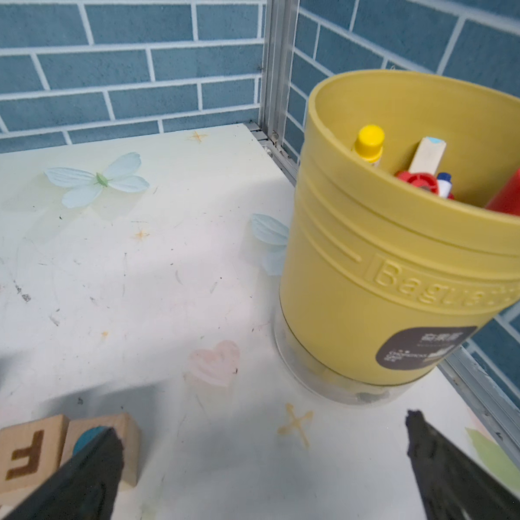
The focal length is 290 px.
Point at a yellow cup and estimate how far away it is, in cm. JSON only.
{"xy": [422, 280], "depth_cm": 10.0}
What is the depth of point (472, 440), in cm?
19.3
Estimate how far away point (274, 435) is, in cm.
18.5
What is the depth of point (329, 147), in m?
0.098
